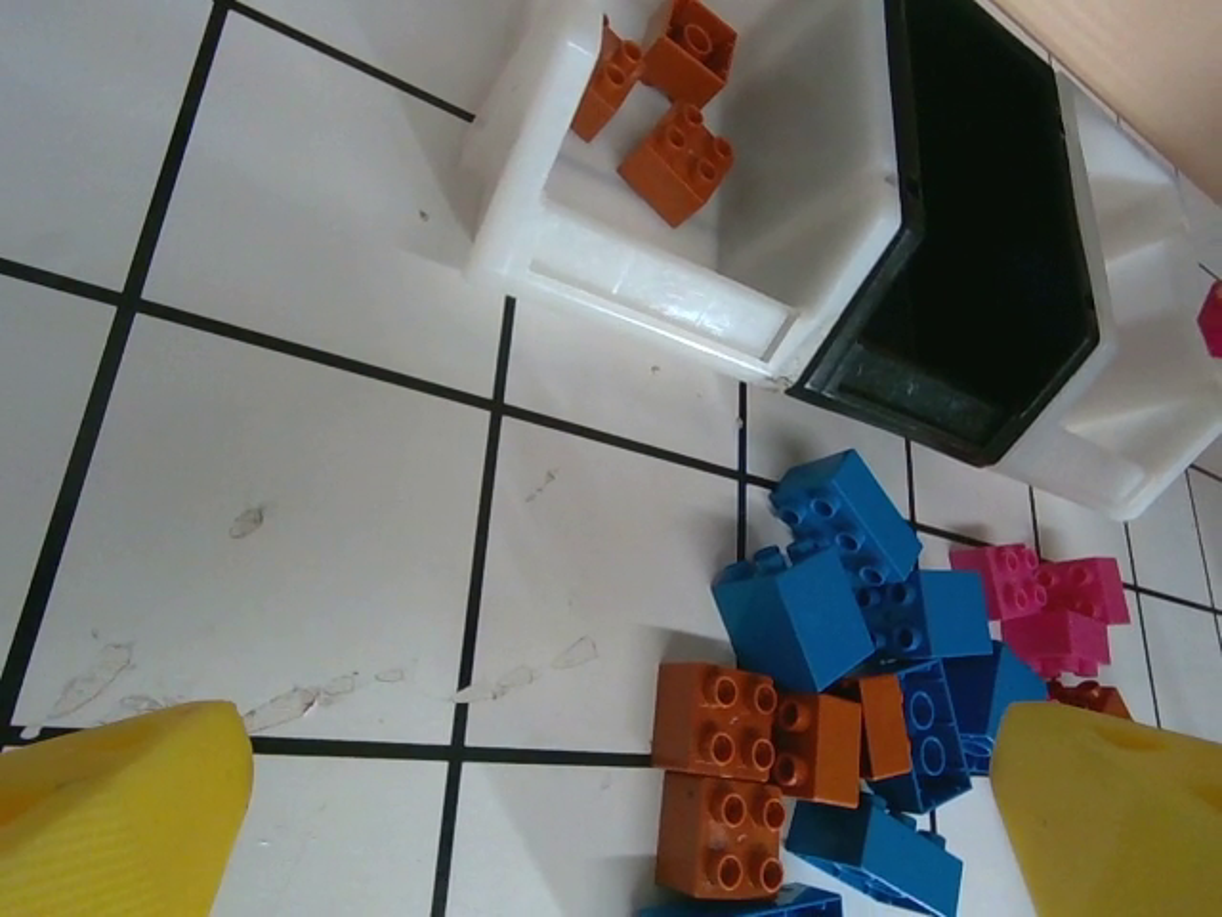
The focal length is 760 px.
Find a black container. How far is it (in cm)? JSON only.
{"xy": [965, 333], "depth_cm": 33.7}
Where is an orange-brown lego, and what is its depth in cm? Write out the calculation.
Pixel: (718, 830)
Opposite edges: (658, 833), (780, 843)
Size in pixels = √((780 - 658)² + (843 - 833)²) = 122 px
Actual size ≈ 3.6 cm
Depth = focal length · actual size / size in pixels = 760 · 3.6 / 122 = 22.4 cm
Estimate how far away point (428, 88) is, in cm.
24.8
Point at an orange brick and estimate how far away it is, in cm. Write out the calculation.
Pixel: (816, 734)
Opposite edges: (817, 696), (817, 801)
Size in pixels = 801 - 696 = 105 px
Actual size ≈ 3.0 cm
Depth = focal length · actual size / size in pixels = 760 · 3.0 / 105 = 21.7 cm
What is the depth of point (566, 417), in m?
0.246
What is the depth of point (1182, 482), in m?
0.500
